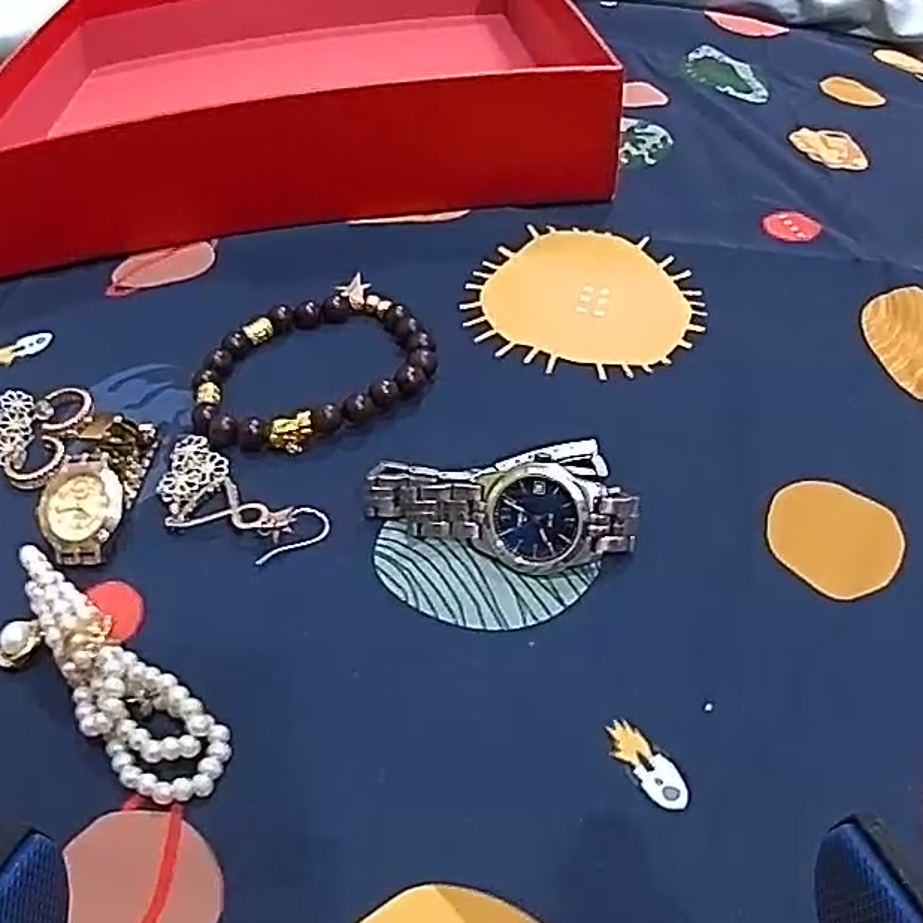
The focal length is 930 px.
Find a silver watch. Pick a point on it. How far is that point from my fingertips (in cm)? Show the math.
Where the fingertips would meet: pixel (451, 834), depth: about 12.9 cm
Silver watch: pixel (542, 507), depth: about 19.5 cm
Forward = object depth - fingertip depth = 19.5 - 12.9 = 6.6 cm
Right of the fingertips: about 2.0 cm
Down from the fingertips: about -5.2 cm
Total distance = sqrt(forward^2 + right^2 + down^2) = sqrt(6.6^2 + 2.0^2 + (-5.2)^2) = 8.6 cm
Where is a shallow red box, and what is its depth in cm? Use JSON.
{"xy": [120, 102], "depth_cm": 39.1}
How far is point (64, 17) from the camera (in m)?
0.383
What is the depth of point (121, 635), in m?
0.193
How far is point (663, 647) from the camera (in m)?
0.185
